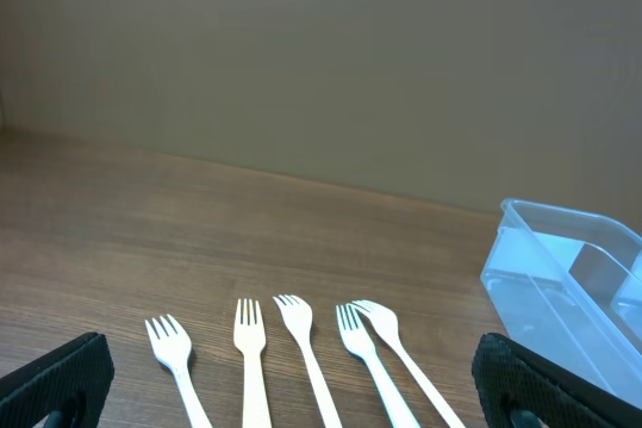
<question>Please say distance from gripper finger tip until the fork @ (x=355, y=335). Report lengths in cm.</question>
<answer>Straight-line range from the fingertips to the fork @ (x=355, y=335): 26.2 cm.</answer>
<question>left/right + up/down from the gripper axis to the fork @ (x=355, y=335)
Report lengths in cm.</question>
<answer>To center the fork @ (x=355, y=335) on the tool axis, the gripper moves 5.2 cm right and 17.3 cm down.</answer>
